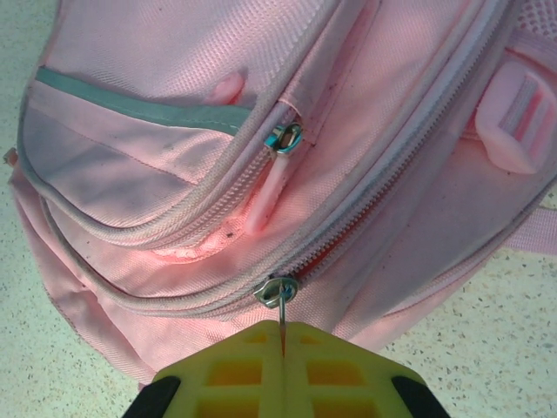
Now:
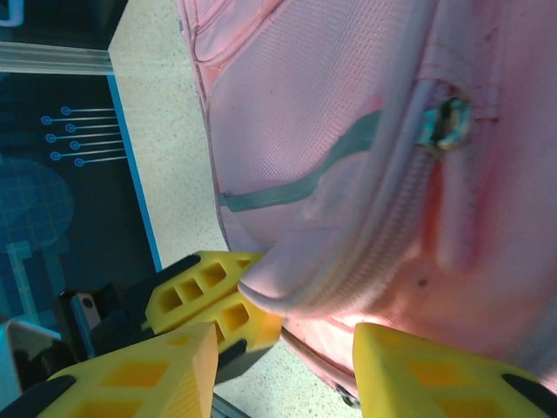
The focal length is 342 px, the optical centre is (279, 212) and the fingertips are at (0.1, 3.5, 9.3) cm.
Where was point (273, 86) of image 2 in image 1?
[164, 6]
